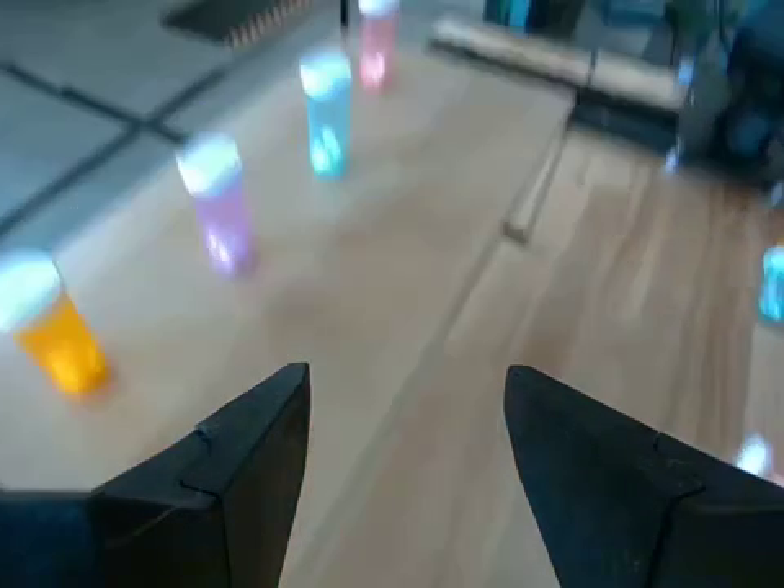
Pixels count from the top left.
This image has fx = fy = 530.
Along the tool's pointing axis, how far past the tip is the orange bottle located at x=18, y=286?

7.7 centimetres

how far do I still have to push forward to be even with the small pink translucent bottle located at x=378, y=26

30.4 centimetres

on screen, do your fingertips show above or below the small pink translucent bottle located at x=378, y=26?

below

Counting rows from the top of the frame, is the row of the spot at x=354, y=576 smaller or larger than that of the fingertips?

larger

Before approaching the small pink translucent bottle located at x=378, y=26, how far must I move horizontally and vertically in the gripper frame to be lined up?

0.5 centimetres to the left and 10.7 centimetres up

